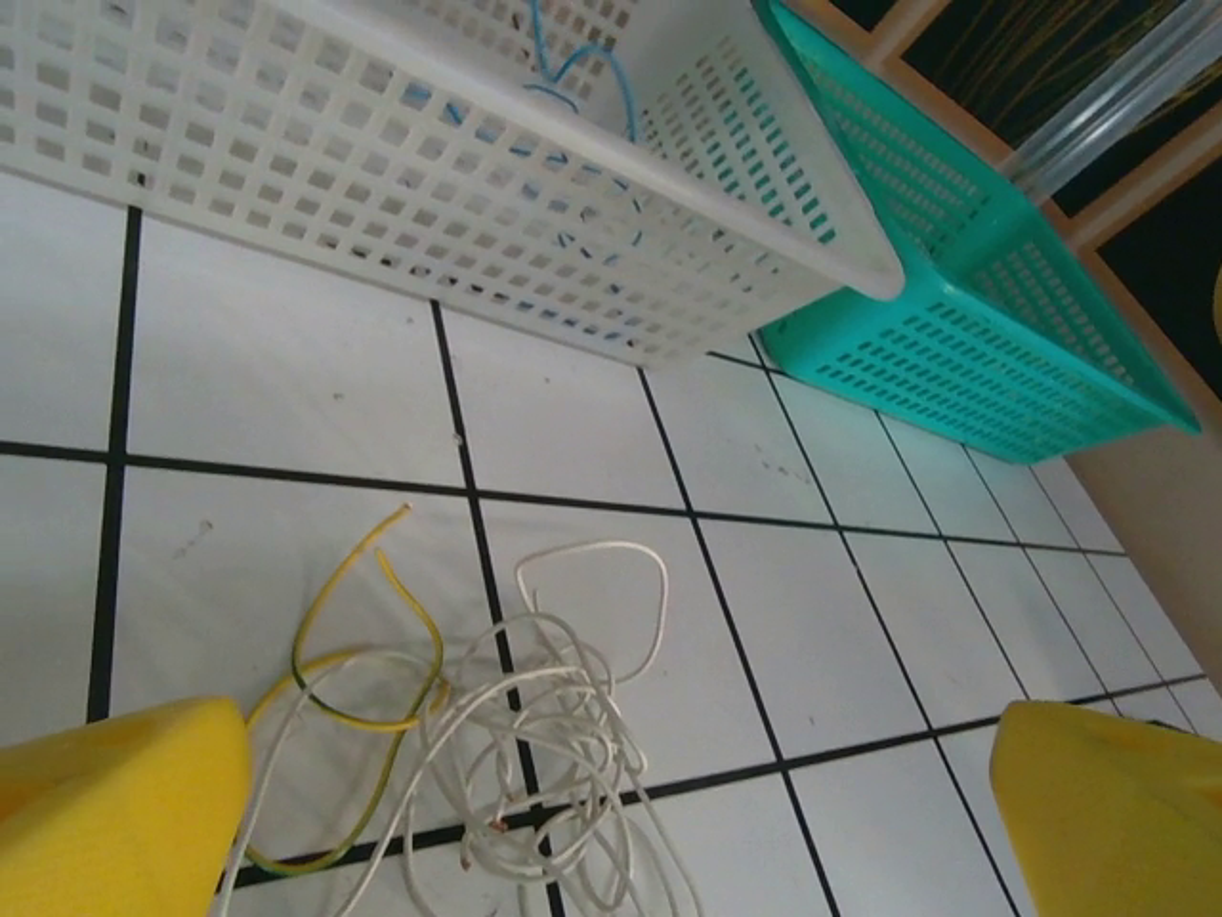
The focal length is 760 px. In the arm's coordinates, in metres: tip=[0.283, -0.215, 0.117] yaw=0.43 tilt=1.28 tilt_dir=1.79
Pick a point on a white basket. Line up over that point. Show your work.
White basket: pixel (363, 138)
Where the gripper would land: (318, 909)
Error right in the picture: about -0.058 m, ignoring height (the point only appears right of the landing spot because of the viewpoint)
Error up in the picture: about 0.159 m
Picture right, in the arm's axes = (cos(yaw), sin(yaw)) = (cos(0.43), sin(0.43)) = (0.909, 0.417)
Picture up, in the arm's axes = (-sin(yaw), cos(yaw)) = (-0.417, 0.909)
Move = error right * picture right + error up * picture up = -0.058 * (0.909, 0.417) + 0.159 * (-0.417, 0.909) = (-0.119, 0.120) m
Goal = tip + move = (0.283, -0.215) + (-0.119, 0.120) = (0.164, -0.095) m
Distance to move = sqrt((-0.119)^2 + 0.120^2) = 0.169 m
Already lined up (within 0.02 m)? 0.169 >= 0.02, so no
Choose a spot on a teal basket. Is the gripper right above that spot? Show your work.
Teal basket: pixel (999, 352)
Where the gripper would land: (318, 909)
Error right in the picture: about 0.260 m
Error up in the picture: about 0.280 m
Picture right, in the arm's axes = (cos(yaw), sin(yaw)) = (cos(0.43), sin(0.43)) = (0.909, 0.417)
Picture up, in the arm's axes = (-sin(yaw), cos(yaw)) = (-0.417, 0.909)
Move = error right * picture right + error up * picture up = 0.260 * (0.909, 0.417) + 0.280 * (-0.417, 0.909) = (0.120, 0.363) m
Goal = tip + move = (0.283, -0.215) + (0.120, 0.363) = (0.403, 0.148) m
Distance to move = sqrt(0.120^2 + 0.363^2) = 0.382 m
Lined up (within 0.02 m)? 0.382 >= 0.02, so no
